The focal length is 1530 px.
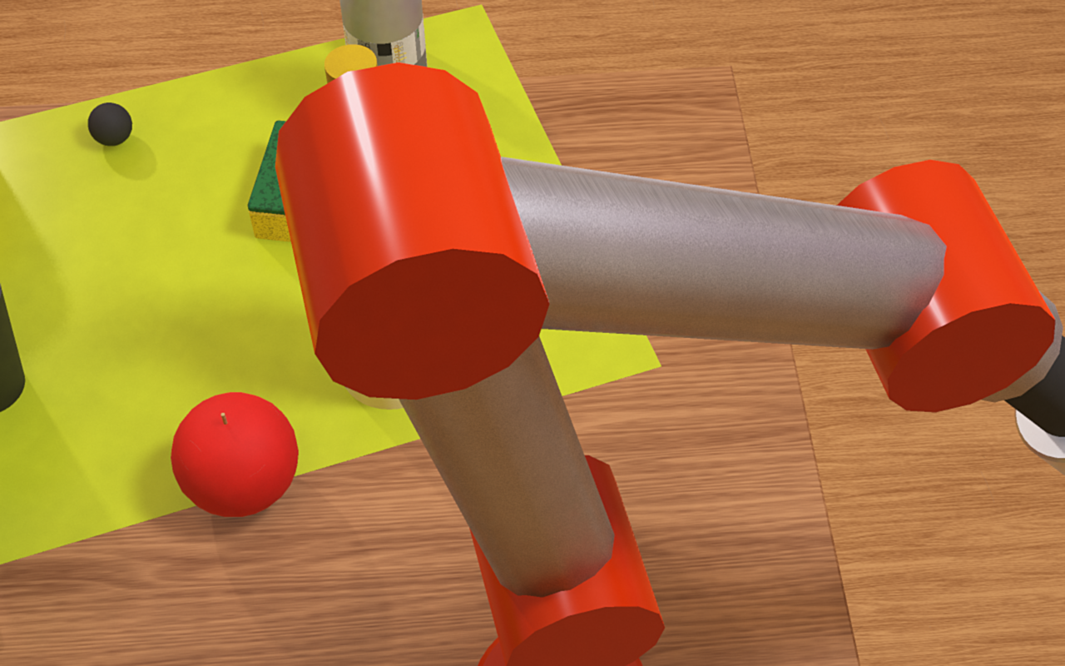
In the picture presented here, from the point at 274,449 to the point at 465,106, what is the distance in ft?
1.61

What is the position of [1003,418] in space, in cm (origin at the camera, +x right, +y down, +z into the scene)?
(66.7, 12.1, 217.0)

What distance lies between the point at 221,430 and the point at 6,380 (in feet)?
0.62

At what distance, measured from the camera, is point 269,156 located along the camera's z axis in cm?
119.1

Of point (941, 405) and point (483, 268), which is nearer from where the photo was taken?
point (483, 268)

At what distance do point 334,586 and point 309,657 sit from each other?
0.05 m

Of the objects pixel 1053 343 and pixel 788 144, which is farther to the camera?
pixel 788 144

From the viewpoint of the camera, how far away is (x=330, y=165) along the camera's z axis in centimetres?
53.4

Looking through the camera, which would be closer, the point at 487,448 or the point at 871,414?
the point at 487,448

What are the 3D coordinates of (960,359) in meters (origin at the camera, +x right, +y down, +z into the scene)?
(0.200, 0.012, 0.716)

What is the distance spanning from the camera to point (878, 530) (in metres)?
2.06

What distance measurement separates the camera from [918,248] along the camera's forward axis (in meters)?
0.69

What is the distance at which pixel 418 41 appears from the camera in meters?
1.17

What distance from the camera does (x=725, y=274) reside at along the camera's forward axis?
0.62 m

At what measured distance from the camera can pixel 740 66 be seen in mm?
2596

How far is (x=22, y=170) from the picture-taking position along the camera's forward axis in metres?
1.24

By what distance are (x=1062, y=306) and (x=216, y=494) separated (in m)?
1.64
